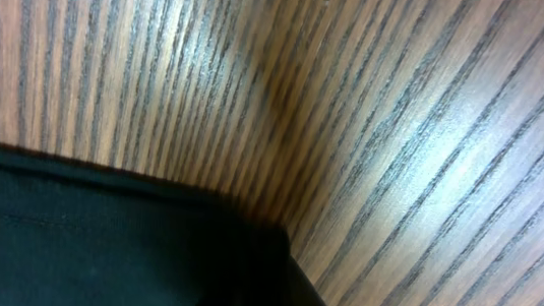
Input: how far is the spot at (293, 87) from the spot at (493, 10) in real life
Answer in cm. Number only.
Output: 4.3
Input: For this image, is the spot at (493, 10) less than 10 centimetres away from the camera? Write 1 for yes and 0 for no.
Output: 1
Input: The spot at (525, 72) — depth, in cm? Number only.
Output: 7.2
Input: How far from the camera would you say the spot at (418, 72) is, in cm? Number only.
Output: 7.2
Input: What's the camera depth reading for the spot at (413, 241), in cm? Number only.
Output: 9.1
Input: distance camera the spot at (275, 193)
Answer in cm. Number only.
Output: 8.6
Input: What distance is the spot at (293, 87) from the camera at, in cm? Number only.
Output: 7.5
